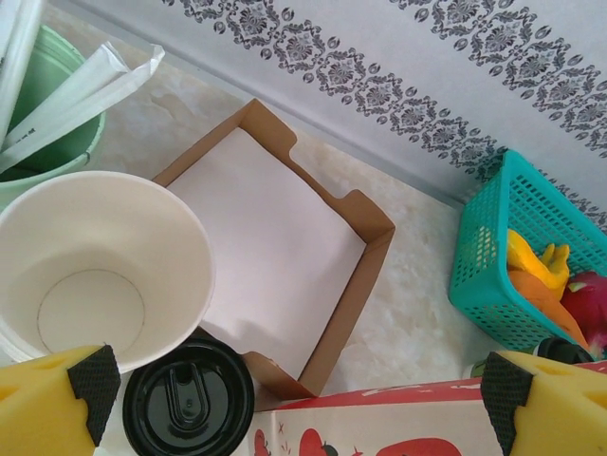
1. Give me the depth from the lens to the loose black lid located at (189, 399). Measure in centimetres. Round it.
27cm.
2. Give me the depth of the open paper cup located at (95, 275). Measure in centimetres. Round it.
24cm.
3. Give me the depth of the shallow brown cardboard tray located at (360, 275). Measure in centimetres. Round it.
40cm.
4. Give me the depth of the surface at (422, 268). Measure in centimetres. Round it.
49cm.
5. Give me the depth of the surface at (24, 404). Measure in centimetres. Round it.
7cm.
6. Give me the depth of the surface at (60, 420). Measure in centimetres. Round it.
7cm.
